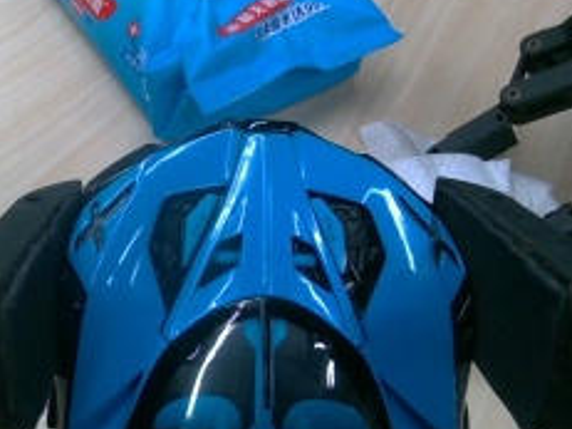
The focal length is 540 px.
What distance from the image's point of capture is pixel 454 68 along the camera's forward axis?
30.2 cm

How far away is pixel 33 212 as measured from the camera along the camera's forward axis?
0.078 meters

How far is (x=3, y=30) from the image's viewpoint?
0.812 feet

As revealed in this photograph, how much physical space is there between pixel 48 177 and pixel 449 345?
17.9cm

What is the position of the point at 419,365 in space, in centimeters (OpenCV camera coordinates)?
(1.7, 2.0, 7.7)

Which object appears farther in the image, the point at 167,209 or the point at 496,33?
the point at 496,33

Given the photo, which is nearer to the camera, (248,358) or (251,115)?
(248,358)

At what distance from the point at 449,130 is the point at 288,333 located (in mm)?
224

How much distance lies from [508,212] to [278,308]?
41 millimetres

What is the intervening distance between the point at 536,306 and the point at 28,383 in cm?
6.7

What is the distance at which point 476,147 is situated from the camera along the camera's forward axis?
23.2 centimetres

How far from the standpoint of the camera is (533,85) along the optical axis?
221mm

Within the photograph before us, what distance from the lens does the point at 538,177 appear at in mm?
268

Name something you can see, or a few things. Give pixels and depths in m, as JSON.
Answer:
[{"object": "glossy blue toy car", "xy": [263, 256], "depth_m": 0.075}]

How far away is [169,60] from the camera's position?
0.201m

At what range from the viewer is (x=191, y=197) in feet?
0.260

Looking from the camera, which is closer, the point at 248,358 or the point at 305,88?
the point at 248,358

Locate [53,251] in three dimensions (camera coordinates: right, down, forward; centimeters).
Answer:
(-3.4, 0.6, 7.5)
